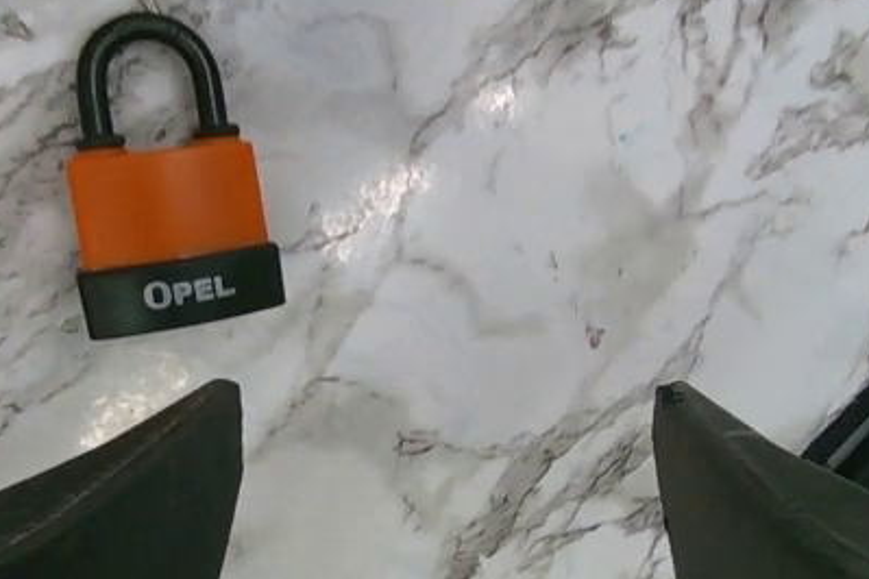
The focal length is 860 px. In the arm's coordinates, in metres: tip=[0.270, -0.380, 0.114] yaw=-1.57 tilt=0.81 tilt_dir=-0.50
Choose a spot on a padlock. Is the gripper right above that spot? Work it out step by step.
Padlock: pixel (181, 253)
Going straight down, the gripper lands at: (301, 304)
Gap right in the image ≈ -0.033 m
Gap up in the image ≈ 0.019 m
Image right, in the arm's axes = (cos(yaw), sin(yaw)) = (cos(-1.57), sin(-1.57)) = (0.001, -1.000)
Image up, in the arm's axes = (-sin(yaw), cos(yaw)) = (1.000, 0.001)
Move = gap right × image right + gap up × image up = -0.033 × (0.001, -1.000) + 0.019 × (1.000, 0.001) = (0.019, 0.033) m
Goal = tip + move = (0.270, -0.380) + (0.019, 0.033) = (0.289, -0.347) m
Distance to move = √(0.019² + 0.033²) = 0.038 m
Lined up (within 0.02 m)? 0.038 ≥ 0.02, so no
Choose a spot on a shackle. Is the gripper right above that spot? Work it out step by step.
Shackle: pixel (127, 29)
Going straight down, the gripper lands at: (301, 304)
Gap right in the image ≈ -0.040 m
Gap up in the image ≈ 0.070 m
Image right, in the arm's axes = (cos(yaw), sin(yaw)) = (cos(-1.57), sin(-1.57)) = (0.001, -1.000)
Image up, in the arm's axes = (-sin(yaw), cos(yaw)) = (1.000, 0.001)
Move = gap right × image right + gap up × image up = -0.040 × (0.001, -1.000) + 0.070 × (1.000, 0.001) = (0.070, 0.040) m
Goal = tip + move = (0.270, -0.380) + (0.070, 0.040) = (0.340, -0.340) m
Distance to move = √(0.070² + 0.040²) = 0.081 m
Lined up (within 0.02 m)? 0.081 ≥ 0.02, so no
